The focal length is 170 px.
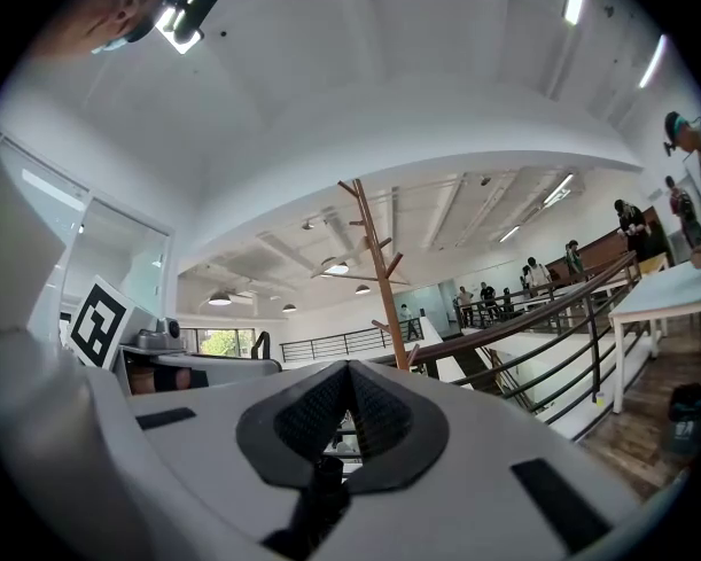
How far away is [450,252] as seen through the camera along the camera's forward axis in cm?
594.4

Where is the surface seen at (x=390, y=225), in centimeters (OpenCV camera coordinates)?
(109.7, -149.9, 452.9)

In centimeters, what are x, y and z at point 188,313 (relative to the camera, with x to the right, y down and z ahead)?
(-403.2, 85.7, 336.1)

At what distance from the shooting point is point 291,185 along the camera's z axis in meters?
1.196

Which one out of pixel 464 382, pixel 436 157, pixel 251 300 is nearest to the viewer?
pixel 464 382

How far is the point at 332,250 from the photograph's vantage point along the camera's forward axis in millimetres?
5011

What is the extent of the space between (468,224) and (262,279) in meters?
6.553

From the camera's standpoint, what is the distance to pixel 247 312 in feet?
15.430

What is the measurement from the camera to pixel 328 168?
3.758 ft

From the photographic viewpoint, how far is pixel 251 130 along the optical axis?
1.218 metres

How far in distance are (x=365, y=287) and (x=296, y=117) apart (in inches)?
197.16

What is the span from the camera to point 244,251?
3.692 metres

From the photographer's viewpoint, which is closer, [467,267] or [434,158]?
[434,158]

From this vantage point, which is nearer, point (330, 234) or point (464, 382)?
point (464, 382)

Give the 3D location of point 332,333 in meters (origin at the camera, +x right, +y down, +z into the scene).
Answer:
(-0.691, 2.001, 6.393)

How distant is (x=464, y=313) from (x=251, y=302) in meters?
6.855

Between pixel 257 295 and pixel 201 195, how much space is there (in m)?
3.525

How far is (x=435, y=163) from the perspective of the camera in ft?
3.474

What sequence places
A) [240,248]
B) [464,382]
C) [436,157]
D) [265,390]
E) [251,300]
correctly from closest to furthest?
[265,390], [464,382], [436,157], [240,248], [251,300]

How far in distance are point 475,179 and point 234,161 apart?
414.6cm

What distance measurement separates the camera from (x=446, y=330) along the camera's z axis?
5.672m

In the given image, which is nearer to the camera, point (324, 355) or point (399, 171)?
point (399, 171)

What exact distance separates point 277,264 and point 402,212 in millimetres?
3664
